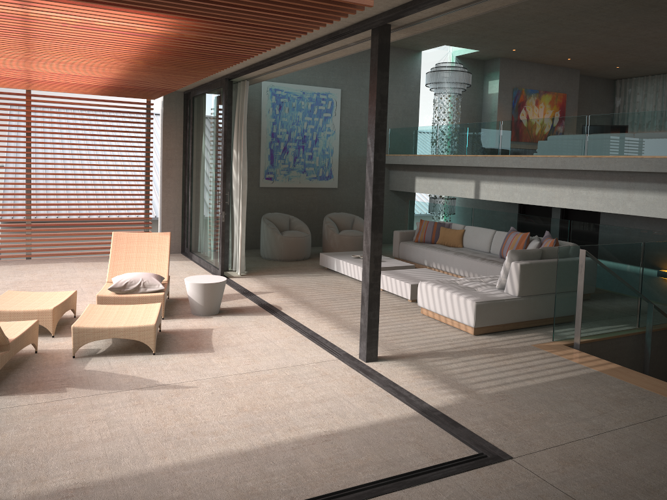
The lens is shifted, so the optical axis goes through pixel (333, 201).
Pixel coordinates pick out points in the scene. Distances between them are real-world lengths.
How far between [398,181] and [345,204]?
125 cm

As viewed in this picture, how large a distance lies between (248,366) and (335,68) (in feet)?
26.6

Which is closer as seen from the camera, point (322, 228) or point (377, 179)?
point (377, 179)

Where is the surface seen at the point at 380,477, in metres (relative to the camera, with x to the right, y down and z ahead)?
(0.26, 1.56, 3.26)

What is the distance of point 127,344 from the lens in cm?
542

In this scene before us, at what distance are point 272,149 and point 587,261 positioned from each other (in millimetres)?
6737

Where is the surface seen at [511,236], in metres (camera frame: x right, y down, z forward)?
(2.61, 0.50, 8.45)

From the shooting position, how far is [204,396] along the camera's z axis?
4293 millimetres

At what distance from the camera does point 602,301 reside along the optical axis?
20.4 feet

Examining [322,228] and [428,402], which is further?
[322,228]

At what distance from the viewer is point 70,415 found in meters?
3.90

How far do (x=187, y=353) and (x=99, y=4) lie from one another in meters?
3.03

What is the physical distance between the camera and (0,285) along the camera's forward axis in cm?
762

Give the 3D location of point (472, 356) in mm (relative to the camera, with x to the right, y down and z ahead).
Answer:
(1291, 1438, 5345)

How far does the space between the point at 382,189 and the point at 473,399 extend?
6.07 feet

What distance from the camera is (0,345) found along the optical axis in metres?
4.46

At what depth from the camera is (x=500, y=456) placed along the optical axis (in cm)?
351

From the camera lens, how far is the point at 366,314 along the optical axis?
5.07 meters

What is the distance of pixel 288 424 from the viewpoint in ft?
12.7

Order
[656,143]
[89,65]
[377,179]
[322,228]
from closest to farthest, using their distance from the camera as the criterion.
1. [377,179]
2. [89,65]
3. [656,143]
4. [322,228]

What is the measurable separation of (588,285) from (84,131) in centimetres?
1444

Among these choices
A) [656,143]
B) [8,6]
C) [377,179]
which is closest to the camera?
[8,6]

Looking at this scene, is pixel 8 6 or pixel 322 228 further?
pixel 322 228
